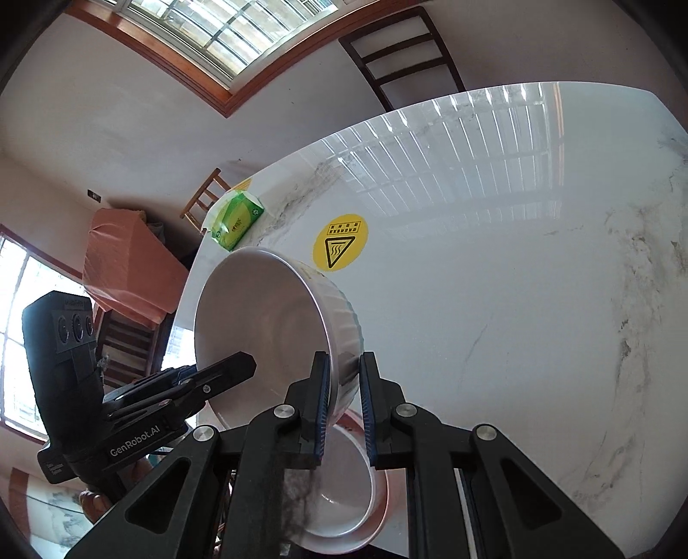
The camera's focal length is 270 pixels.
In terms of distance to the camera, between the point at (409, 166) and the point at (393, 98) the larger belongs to the point at (393, 98).
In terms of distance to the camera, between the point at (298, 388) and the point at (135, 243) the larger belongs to the point at (135, 243).
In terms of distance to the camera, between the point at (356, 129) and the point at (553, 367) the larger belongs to the point at (356, 129).
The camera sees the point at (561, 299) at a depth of 188 millimetres.
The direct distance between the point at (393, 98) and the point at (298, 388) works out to 1160 millimetres.
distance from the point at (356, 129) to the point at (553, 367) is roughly 557 millimetres
